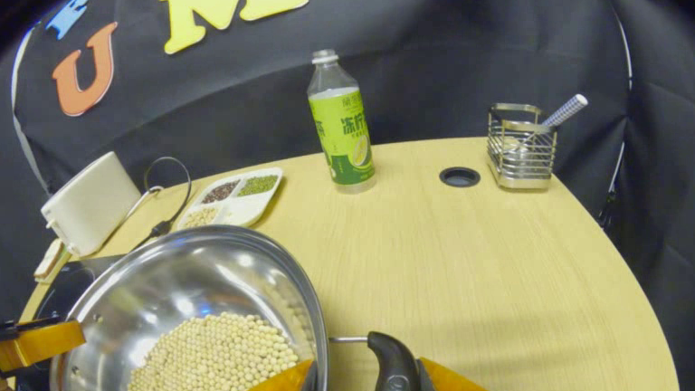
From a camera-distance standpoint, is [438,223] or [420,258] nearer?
[420,258]

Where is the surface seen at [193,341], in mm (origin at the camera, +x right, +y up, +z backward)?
(-138, -134, -196)

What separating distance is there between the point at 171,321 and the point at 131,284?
0.189 ft

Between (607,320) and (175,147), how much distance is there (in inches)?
35.22

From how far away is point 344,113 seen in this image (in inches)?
13.26

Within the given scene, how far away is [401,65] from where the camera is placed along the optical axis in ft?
1.86

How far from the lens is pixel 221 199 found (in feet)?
1.46

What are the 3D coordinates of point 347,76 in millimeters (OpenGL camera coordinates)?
(-1, 170, -336)

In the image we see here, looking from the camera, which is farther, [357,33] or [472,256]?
[357,33]

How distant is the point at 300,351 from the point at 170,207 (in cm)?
47.5

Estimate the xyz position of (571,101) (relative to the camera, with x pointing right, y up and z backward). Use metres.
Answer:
(0.244, 0.139, -0.243)

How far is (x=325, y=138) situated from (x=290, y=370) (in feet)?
0.99

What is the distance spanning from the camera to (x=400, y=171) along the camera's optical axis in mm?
426

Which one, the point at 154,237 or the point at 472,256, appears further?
the point at 154,237

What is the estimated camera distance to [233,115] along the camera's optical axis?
63.9 cm

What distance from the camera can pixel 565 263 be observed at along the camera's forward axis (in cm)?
21.0

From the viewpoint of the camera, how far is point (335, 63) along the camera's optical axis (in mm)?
325

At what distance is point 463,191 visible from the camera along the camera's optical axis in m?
0.35

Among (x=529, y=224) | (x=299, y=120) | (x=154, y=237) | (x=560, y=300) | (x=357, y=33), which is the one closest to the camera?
(x=560, y=300)

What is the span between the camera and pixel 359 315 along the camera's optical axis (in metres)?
0.22

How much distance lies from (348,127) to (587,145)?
65.7 cm

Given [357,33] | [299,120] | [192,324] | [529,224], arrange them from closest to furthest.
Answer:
[192,324], [529,224], [357,33], [299,120]

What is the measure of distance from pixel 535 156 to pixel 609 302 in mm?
211
